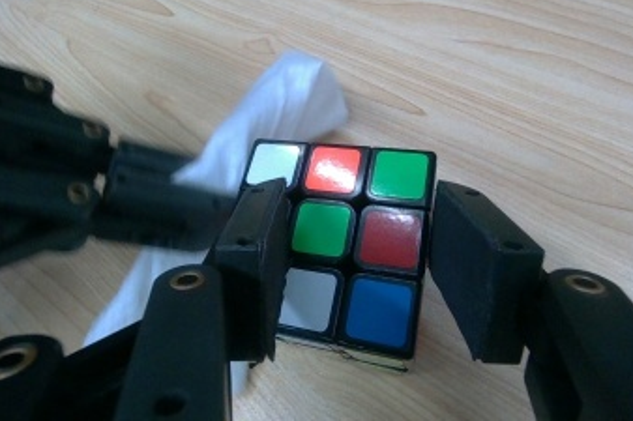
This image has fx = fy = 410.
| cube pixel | (339, 229) |
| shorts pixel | no shorts in view |
